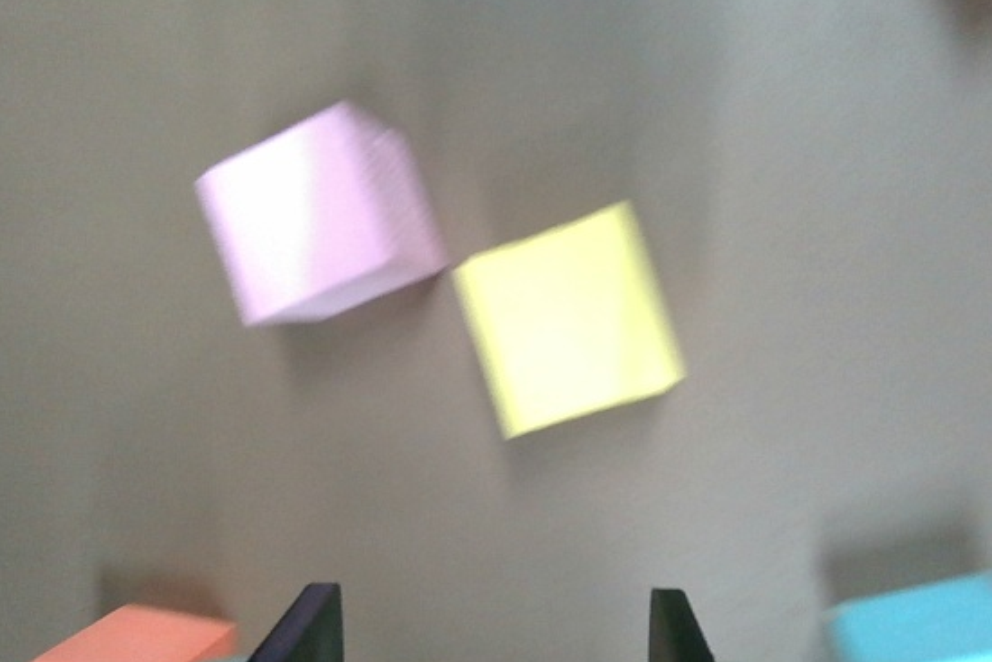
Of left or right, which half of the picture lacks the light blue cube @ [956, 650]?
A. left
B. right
A. left
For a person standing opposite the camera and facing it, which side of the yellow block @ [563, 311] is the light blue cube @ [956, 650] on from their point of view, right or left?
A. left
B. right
A. left
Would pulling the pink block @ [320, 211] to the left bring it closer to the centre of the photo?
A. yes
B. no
B. no
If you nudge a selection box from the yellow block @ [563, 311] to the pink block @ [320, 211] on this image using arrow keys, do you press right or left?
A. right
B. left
B. left
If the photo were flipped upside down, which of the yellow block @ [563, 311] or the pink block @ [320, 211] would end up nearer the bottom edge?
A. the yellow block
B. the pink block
B. the pink block
